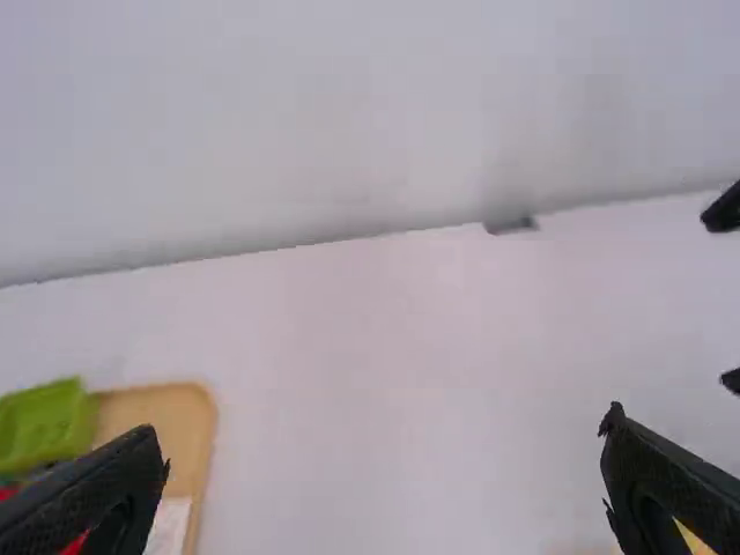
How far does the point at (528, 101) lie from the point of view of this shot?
approximately 48.9 centimeters
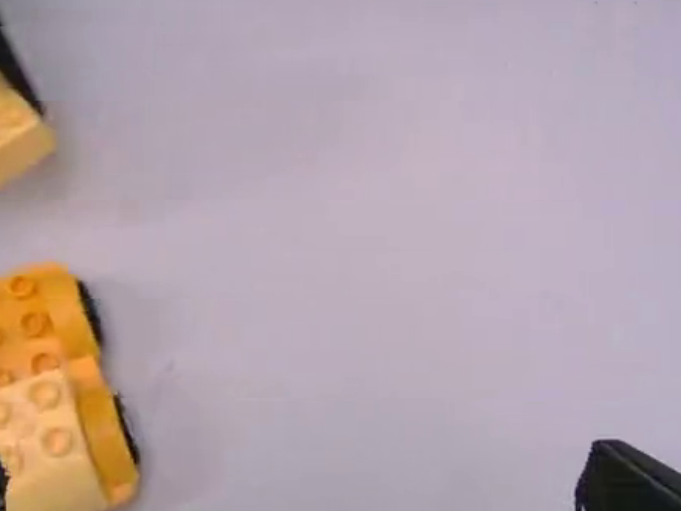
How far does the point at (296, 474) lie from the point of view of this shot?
approximately 23.6 centimeters
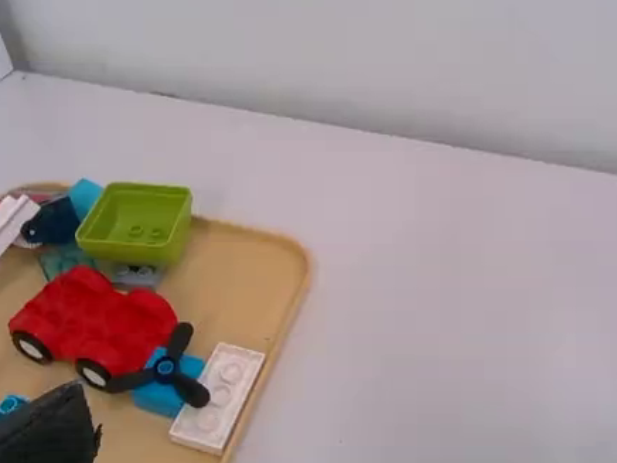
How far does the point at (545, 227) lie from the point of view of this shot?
approximately 45.7 centimeters
